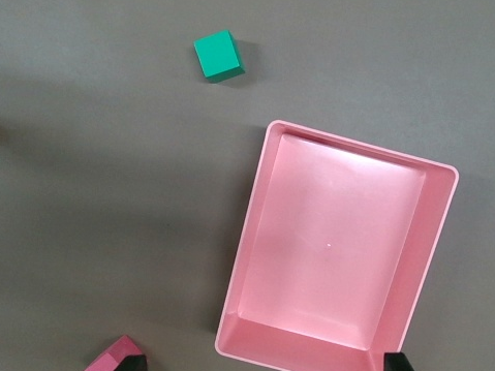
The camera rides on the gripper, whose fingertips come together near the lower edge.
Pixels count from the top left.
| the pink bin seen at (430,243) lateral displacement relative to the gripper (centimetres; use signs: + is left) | -19 |
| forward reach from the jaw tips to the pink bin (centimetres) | 35 |
